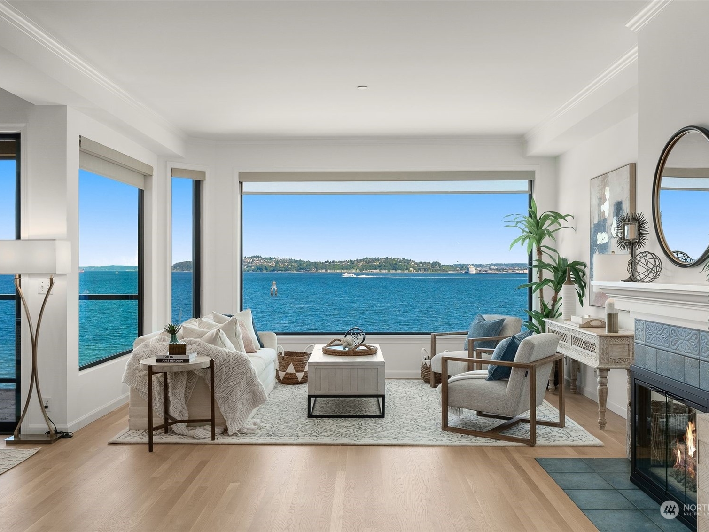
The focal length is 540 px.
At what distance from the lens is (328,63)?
407 cm

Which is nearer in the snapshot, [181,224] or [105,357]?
[105,357]

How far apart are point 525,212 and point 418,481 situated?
21440 mm

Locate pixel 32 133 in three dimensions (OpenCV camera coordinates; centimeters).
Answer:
(-260, -107, 436)

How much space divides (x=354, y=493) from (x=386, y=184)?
4560 mm

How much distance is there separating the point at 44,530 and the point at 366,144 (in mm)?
5173

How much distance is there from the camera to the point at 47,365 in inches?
171

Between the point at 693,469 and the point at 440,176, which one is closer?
the point at 693,469

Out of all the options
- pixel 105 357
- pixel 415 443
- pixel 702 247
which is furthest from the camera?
pixel 105 357

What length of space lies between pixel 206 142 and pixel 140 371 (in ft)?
11.1

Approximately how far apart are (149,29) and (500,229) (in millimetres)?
22621

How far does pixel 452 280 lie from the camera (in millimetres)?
25718

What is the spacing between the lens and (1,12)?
306 centimetres

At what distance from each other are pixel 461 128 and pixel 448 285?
2041 centimetres

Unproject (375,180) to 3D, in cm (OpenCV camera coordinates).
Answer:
(26, -105, 666)

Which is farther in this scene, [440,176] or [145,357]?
[440,176]

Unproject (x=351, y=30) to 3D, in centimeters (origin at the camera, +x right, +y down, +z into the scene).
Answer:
(-2, -152, 349)

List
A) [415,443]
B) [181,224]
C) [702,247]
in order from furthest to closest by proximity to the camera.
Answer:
[181,224] > [415,443] > [702,247]

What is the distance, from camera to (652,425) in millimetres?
3236

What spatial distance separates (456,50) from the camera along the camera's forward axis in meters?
3.82

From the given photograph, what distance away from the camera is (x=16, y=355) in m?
4.34

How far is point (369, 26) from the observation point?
3.43 m

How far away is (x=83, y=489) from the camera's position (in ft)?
10.6
